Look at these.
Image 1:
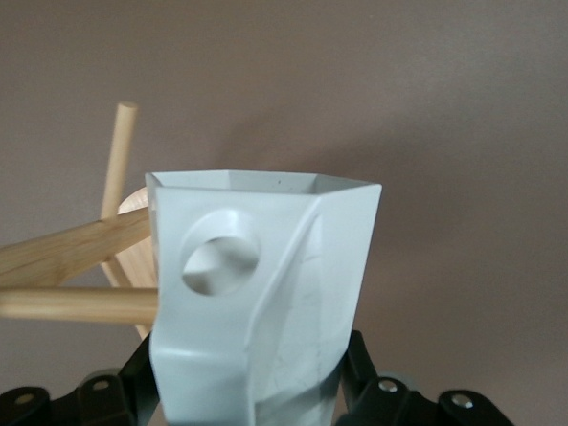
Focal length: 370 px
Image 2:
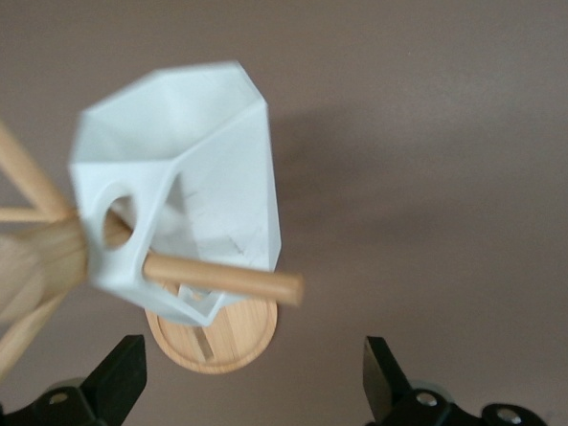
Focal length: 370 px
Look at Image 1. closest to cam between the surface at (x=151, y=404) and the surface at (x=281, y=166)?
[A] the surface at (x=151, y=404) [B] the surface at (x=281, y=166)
[A] the surface at (x=151, y=404)
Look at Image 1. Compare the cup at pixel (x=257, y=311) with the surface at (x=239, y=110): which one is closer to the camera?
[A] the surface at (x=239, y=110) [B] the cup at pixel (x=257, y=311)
[B] the cup at pixel (x=257, y=311)
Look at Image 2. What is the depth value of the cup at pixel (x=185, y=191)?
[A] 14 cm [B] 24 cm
[A] 14 cm
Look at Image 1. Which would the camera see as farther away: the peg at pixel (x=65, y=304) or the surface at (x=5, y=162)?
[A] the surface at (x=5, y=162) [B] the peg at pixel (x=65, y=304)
[A] the surface at (x=5, y=162)
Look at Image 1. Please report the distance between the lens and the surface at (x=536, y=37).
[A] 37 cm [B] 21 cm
[A] 37 cm
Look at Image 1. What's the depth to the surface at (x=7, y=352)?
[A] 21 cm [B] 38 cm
[B] 38 cm
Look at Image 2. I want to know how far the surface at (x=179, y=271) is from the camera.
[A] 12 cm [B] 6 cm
[A] 12 cm
